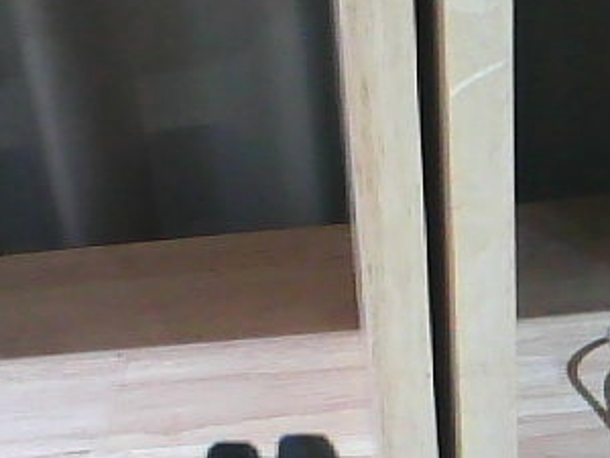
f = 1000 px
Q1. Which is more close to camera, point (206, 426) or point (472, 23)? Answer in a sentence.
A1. Point (472, 23) is the nearer one.

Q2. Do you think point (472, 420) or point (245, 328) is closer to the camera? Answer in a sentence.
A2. Point (472, 420) is closest.

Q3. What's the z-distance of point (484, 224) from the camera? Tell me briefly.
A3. About 27 centimetres from the camera.

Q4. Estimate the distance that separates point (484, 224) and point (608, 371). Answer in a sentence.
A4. I get 19 centimetres.

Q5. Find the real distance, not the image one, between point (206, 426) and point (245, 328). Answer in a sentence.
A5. It comes to 8 centimetres.

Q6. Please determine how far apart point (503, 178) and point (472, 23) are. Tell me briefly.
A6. Looks like 4 centimetres.

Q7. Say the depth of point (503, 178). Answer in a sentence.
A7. The depth is 27 centimetres.

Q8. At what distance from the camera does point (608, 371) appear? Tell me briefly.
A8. Estimated at 43 centimetres.

